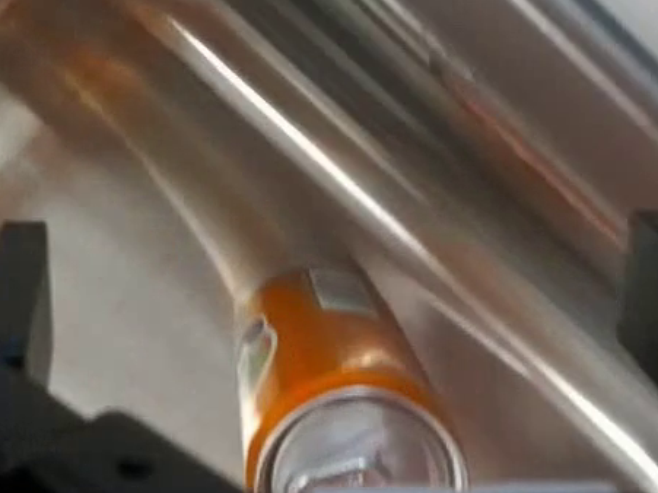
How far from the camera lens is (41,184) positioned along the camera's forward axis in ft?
0.820

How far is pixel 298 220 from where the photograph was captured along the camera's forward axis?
0.857 ft

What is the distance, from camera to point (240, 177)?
0.843ft

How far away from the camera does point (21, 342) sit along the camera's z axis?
12.2cm

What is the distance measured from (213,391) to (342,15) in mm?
98

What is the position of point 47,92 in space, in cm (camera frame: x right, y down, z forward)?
(-6.6, -3.6, 24.3)

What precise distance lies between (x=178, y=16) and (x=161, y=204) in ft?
0.150

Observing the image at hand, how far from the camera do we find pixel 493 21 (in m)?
0.248

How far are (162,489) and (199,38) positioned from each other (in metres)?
0.171

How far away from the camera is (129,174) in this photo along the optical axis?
25.3 cm

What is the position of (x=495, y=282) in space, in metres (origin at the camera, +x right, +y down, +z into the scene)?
(0.039, 0.008, 0.270)

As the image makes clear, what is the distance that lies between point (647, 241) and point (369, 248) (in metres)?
0.108

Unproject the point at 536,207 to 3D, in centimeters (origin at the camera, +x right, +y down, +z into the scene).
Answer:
(4.8, -1.0, 26.6)

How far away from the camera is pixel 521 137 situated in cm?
26.0

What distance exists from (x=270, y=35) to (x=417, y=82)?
36 millimetres

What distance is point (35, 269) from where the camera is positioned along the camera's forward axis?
13.6cm

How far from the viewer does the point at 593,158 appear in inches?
10.29

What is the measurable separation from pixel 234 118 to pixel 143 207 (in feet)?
0.101
